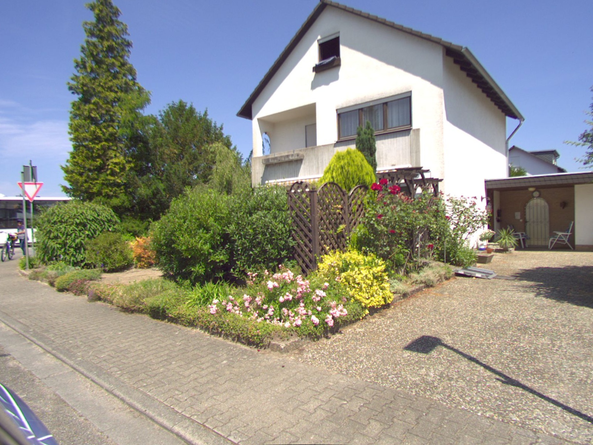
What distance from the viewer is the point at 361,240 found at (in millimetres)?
6863

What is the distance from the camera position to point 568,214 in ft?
47.6

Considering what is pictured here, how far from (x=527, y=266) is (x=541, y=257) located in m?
2.73

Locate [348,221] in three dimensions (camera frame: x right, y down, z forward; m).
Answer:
(0.95, -0.01, 6.76)

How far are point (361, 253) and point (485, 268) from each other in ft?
18.5

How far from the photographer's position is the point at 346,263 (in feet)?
17.7

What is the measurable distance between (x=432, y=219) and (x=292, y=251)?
3.14 metres

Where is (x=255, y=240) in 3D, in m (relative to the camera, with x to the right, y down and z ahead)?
(-0.69, 0.30, 6.29)

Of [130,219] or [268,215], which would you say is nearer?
[268,215]

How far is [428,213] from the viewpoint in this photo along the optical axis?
7.60 meters

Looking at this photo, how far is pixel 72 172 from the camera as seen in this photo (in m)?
17.1

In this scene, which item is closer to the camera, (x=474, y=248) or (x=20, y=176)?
(x=474, y=248)

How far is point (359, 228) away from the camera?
6955 mm

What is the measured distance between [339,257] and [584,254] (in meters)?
10.7

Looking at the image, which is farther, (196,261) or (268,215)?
(196,261)

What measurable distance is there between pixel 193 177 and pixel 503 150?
50.1 ft

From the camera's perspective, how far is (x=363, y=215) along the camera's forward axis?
6651mm

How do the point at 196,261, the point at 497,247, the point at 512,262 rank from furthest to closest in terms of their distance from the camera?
the point at 497,247 → the point at 512,262 → the point at 196,261

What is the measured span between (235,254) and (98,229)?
590 cm

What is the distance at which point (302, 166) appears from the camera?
44.9ft

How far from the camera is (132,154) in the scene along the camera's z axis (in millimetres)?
17660

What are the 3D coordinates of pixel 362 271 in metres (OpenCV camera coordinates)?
(0.96, 0.69, 5.32)

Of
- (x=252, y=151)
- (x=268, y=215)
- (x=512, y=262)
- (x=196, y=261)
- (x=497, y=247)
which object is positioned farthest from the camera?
(x=252, y=151)
